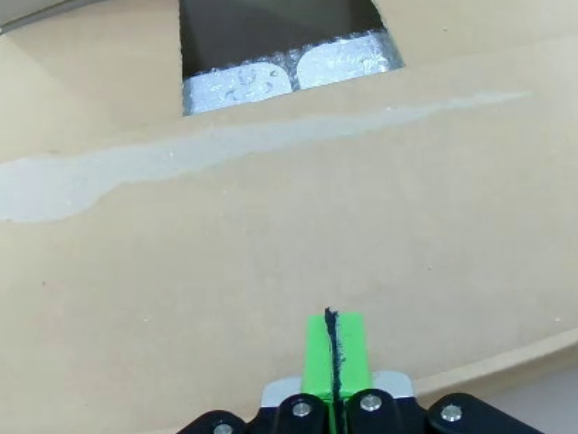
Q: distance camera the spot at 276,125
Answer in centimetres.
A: 20cm.
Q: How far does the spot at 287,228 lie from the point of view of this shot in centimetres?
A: 18cm.
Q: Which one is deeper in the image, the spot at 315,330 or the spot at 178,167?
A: The spot at 178,167.
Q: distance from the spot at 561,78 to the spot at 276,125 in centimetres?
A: 12cm.
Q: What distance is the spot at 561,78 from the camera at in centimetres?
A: 19cm.
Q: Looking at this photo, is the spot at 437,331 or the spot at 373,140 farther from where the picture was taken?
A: The spot at 373,140.
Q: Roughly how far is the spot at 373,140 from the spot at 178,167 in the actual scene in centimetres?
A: 7cm.
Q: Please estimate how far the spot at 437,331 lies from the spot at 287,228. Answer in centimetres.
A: 6cm.
